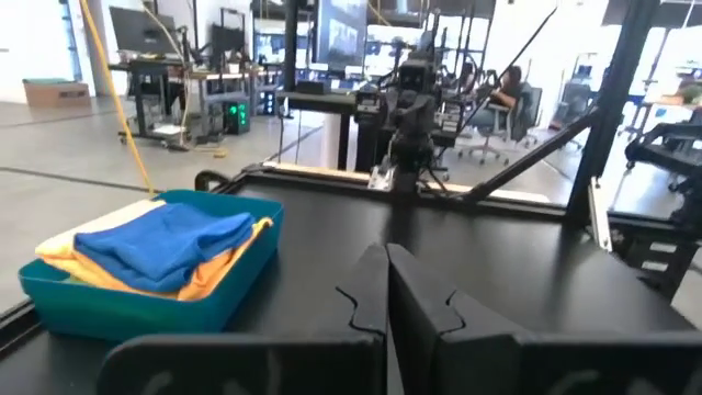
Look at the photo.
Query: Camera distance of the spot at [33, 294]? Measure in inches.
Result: 12.9 in.
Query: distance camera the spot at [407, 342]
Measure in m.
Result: 0.079 m.
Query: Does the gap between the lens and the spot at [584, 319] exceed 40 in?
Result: No.
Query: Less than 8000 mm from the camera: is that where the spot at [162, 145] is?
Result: Yes.
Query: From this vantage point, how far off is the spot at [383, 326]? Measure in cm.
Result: 6.2 cm.
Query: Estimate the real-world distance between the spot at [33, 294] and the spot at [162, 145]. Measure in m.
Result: 4.609 m.
